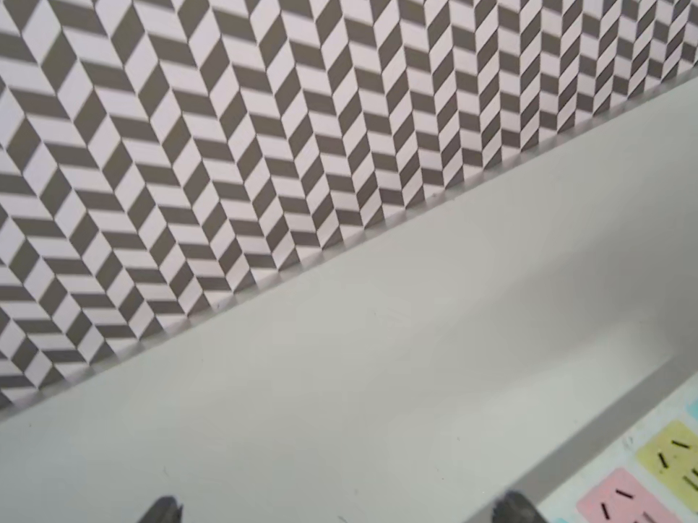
Prompt: How far past the fingertips, in the pointing direction, is the power strip seen at [694, 511] (cm)? No need to be exact.
Response: About 10cm.

Prompt: Looking at the image, how far left or right of the fingertips is the power strip seen at [694, 511] (cm)? No need to be exact.
Response: 20cm right.

